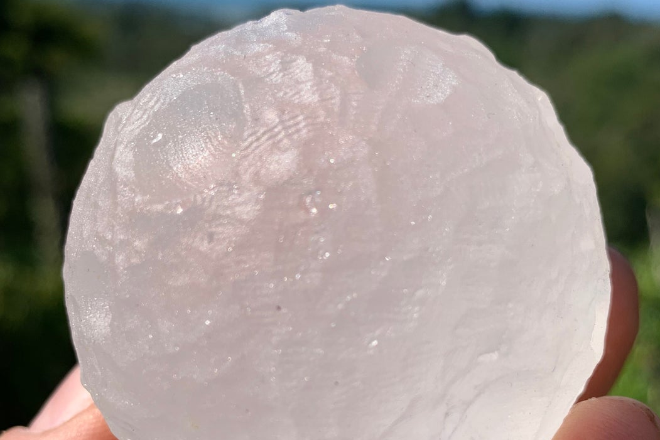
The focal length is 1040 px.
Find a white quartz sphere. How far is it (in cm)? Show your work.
Location: (336, 277)
Opposite edges: (80, 350), (598, 205)
Apparent span = √((598 − 80)² + (350 − 205)²) = 538 px
Actual span ≈ 5.6 cm
Depth = focal length × actual span ÷ apparent span = 1040 × 5.6 ÷ 538 = 10.8 cm
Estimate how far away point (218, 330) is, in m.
0.106
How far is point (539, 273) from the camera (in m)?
0.110
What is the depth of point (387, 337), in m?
0.104
